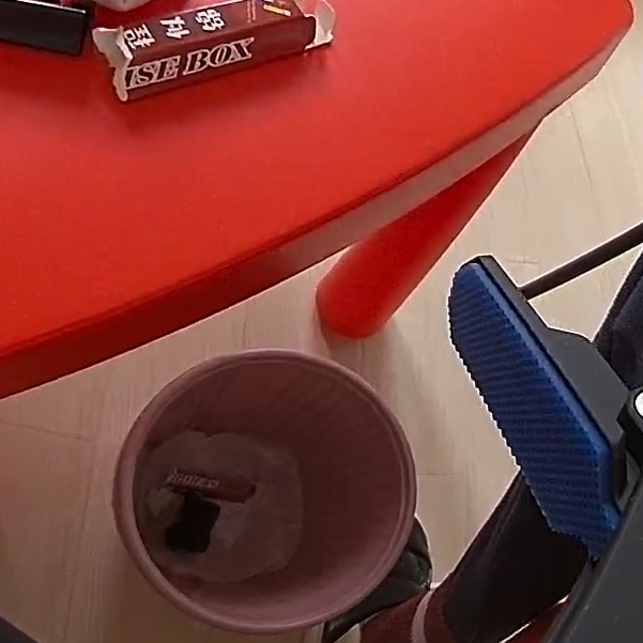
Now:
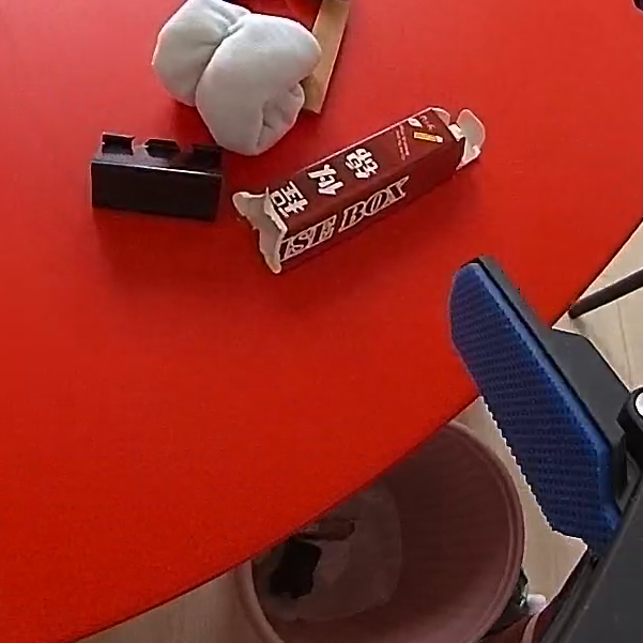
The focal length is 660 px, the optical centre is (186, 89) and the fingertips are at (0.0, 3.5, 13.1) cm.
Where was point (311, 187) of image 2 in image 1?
[161, 31]
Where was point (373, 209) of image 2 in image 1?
[218, 60]
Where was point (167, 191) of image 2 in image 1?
[39, 24]
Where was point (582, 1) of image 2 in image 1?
out of view
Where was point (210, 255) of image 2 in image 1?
[70, 81]
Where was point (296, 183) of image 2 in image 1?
[148, 26]
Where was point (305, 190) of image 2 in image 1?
[155, 32]
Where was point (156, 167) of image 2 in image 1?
[31, 3]
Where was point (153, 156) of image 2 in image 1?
[34, 0]
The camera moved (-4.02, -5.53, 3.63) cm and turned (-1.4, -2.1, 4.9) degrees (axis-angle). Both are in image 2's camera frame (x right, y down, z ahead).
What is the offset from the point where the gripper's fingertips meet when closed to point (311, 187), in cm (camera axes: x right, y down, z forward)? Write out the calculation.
In image 1: (161, 31)
Lens distortion: small
With the camera's turn undone = (161, 31) rotated by (1.4, 2.1, -4.9) degrees = (180, 16)
Parallax in y = 16 - 187 = -171 px
Pixels from centre = 16 - 89 = -73 px
Depth = (focal length * move down - pixels from centre * move ahead) / parallax = (660 * (-5.53) - (-73) * 3.63) / (-171) = (-3649.8 - (-264.99)) / (-171) = -3384.81 / (-171) = 19.8 cm
Right of the camera = (x - centre x) * depth / focal length = (311 - 186) * 19.8 / 660 = 3.8 cm
Down from the camera = (y - centre y) * depth / focal length = (187 - 89) * 19.8 / 660 = 2.9 cm
Offset = (right, down, depth) - fingertips = (3.8, 2.9, 19.8) - (0.0, 3.5, 13.1) = (3.8, -0.6, 6.7) cm
Between the fingers? no
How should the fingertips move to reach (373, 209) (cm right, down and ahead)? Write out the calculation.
In image 1: (218, 60)
Lens distortion: small
With the camera's turn undone = (218, 60) rotated by (1.4, 2.1, -4.9) degrees = (239, 40)
Parallax in y = 40 - 209 = -169 px
Pixels from centre = 40 - 89 = -49 px
Depth = (focal length * move down - pixels from centre * move ahead) / parallax = (660 * (-5.53) - (-49) * 3.63) / (-169) = (-3649.8 - (-177.87)) / (-169) = -3471.93 / (-169) = 20.5 cm
Right of the camera ~ 6.1 cm
Down from the camera ~ 3.9 cm
Offset = (right, down, depth) - fingertips = (6.1, 3.9, 20.5) - (0.0, 3.5, 13.1) = (6.1, 0.4, 7.4) cm
Between the fingers? no
